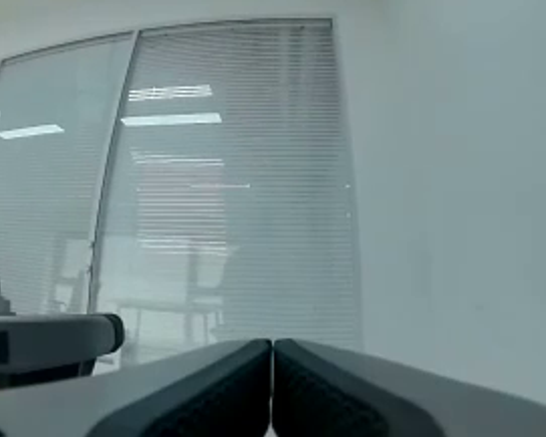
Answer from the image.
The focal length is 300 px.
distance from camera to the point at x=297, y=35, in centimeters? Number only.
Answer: 137.9
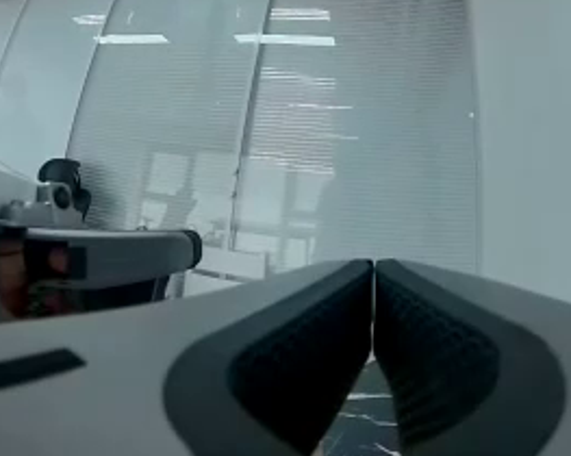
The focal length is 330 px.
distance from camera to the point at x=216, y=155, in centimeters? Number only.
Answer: 157.7
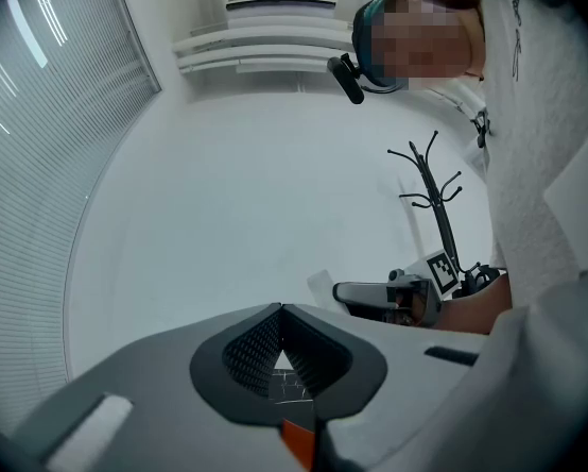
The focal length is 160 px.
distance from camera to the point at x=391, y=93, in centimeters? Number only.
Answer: 131.5
